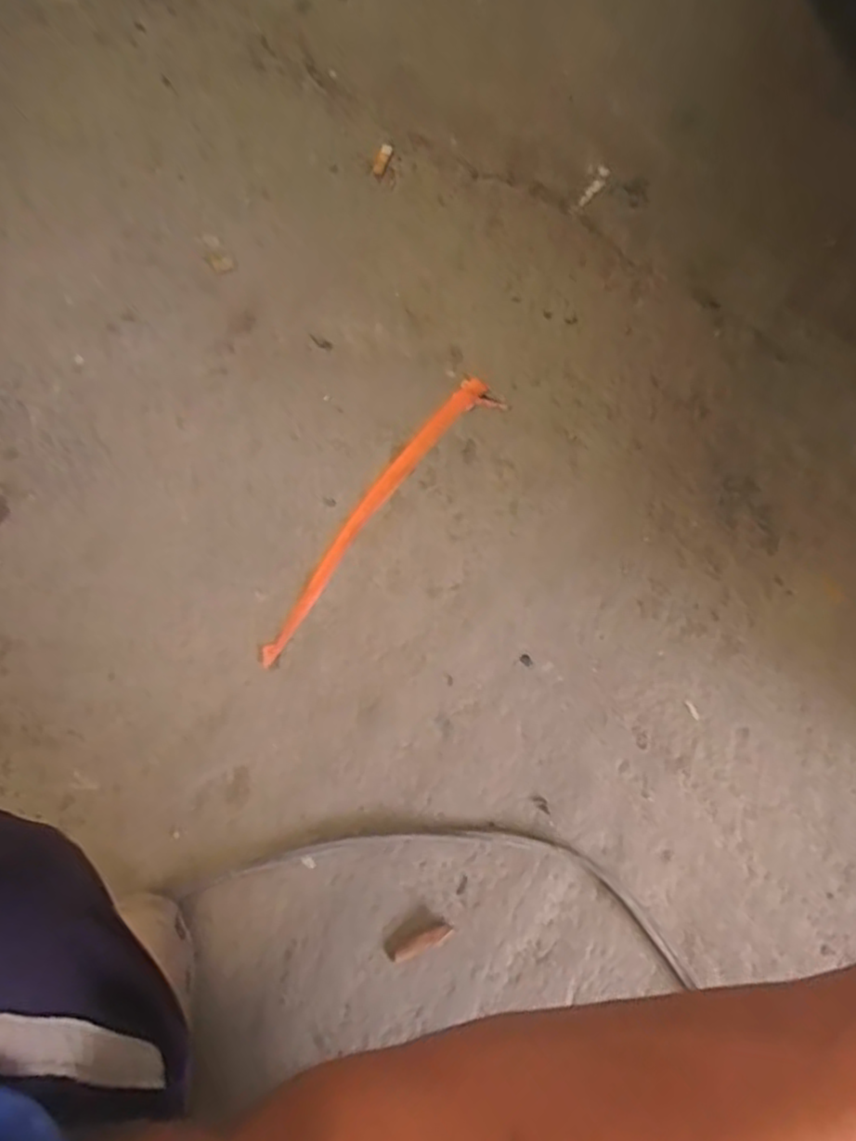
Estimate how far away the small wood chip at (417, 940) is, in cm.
57.5
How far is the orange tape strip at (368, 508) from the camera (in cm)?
67.1
